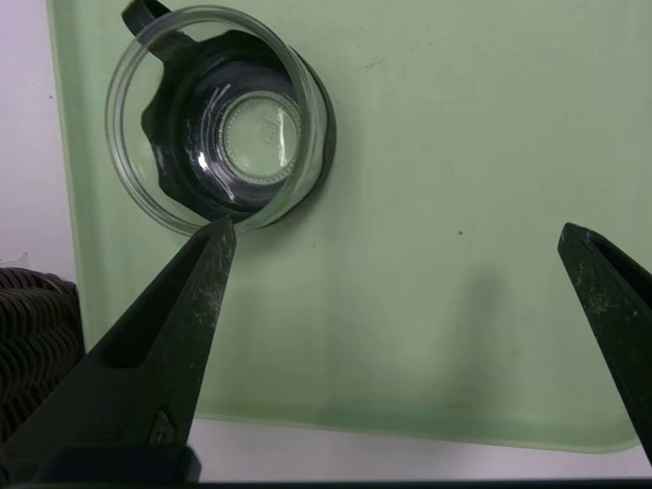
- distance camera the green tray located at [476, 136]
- 6.9 inches
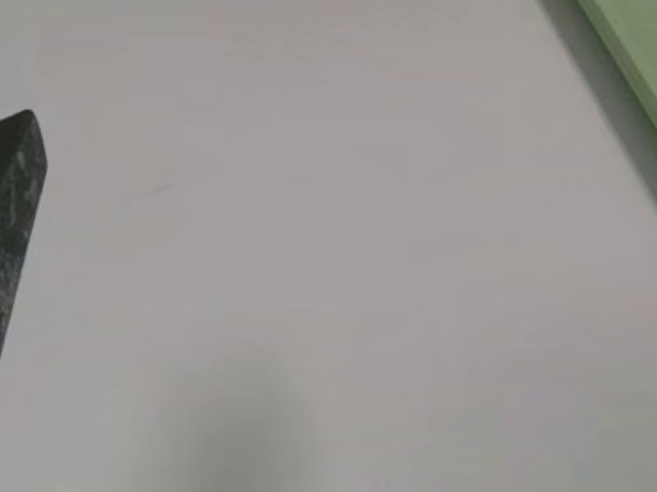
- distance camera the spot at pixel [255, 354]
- 9.4 inches
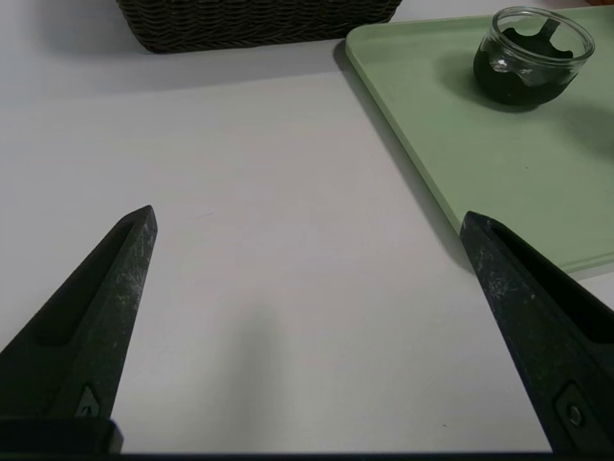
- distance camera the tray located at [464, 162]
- 12.1 inches
